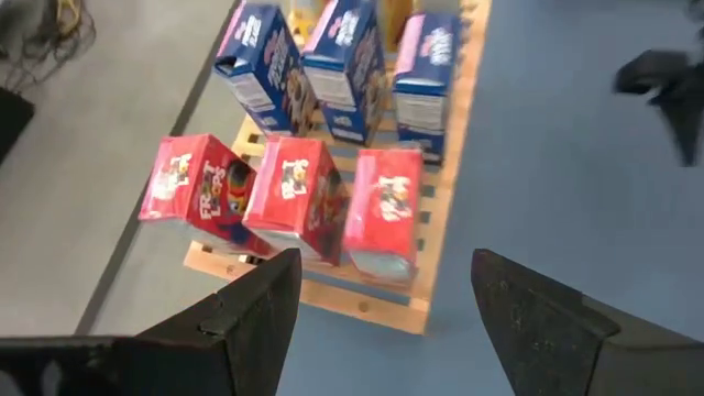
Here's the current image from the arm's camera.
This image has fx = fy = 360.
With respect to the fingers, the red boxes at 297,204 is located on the left.
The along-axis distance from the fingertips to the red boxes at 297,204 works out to 0.13 m.
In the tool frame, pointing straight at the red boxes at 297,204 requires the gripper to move down.
